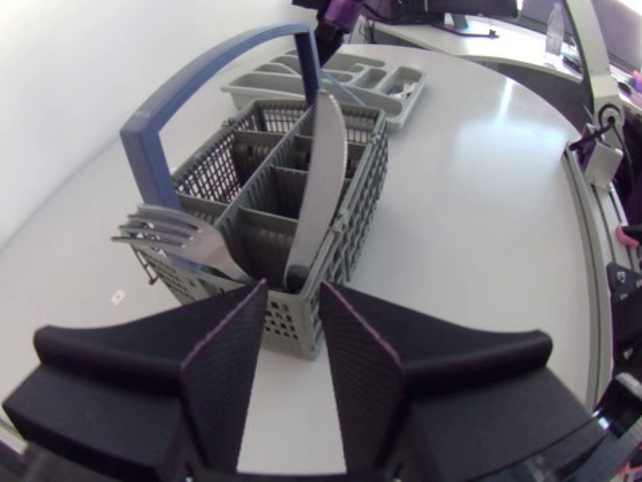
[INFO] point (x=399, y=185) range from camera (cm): 37.9
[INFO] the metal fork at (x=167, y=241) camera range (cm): 13.7
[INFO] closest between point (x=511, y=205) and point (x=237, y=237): point (x=237, y=237)
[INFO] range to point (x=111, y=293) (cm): 29.1
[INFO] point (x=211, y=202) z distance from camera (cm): 21.6
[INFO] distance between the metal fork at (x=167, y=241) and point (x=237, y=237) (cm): 8.0
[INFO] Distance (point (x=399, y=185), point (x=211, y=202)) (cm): 24.9
